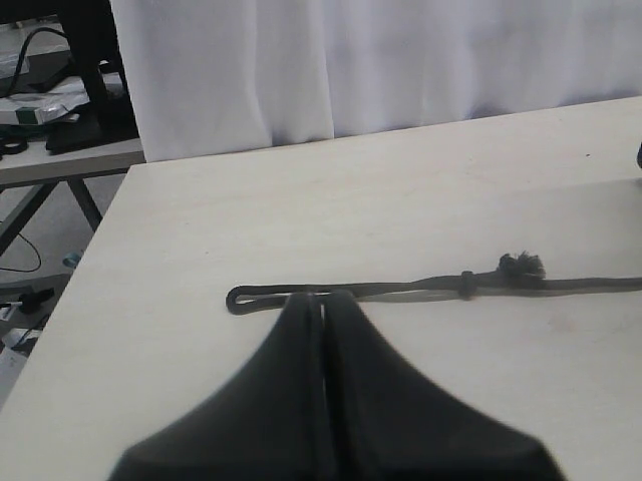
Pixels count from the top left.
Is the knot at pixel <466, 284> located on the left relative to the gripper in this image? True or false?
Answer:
false
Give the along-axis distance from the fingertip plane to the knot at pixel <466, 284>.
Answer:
approximately 25.4 cm
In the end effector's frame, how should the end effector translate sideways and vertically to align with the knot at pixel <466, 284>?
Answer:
right: 11.7 cm; down: 11.8 cm
